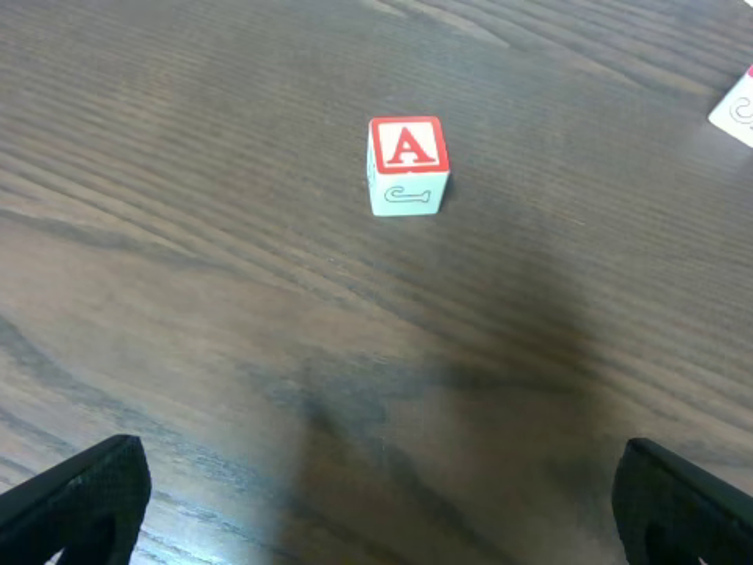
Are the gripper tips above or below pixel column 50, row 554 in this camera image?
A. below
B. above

B

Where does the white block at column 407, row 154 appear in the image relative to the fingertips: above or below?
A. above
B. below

A

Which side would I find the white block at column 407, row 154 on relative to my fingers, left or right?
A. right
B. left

A

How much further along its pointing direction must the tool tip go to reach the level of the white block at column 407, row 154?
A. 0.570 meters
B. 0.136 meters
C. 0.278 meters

B

